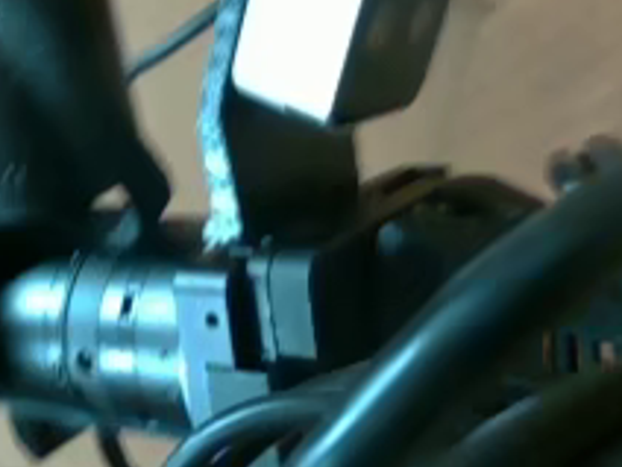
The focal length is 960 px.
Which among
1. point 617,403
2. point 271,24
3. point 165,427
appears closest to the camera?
point 617,403

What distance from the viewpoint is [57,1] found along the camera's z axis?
0.724ft

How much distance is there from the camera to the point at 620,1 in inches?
26.56

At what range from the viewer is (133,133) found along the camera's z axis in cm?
24.1

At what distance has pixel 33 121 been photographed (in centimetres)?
22.3

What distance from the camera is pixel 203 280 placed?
0.570 feet

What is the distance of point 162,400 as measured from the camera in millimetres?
211

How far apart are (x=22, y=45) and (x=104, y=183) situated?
0.039m

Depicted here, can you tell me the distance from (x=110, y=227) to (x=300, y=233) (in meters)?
0.072

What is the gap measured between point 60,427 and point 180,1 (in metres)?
0.740

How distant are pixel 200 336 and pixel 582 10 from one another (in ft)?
2.084

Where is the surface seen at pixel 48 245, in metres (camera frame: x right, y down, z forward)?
(-0.067, 0.003, 0.238)

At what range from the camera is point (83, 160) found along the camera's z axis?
0.755ft

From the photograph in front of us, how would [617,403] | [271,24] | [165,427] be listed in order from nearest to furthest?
[617,403] → [271,24] → [165,427]

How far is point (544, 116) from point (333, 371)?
612 millimetres

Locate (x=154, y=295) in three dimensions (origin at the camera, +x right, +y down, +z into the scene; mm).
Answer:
(-36, 14, 213)

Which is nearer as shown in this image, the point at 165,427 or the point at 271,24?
the point at 271,24

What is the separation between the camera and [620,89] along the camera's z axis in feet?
2.061

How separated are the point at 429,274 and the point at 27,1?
0.114 m

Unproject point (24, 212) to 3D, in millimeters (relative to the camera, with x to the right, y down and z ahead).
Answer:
(-70, -5, 228)

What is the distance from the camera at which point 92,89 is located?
230mm
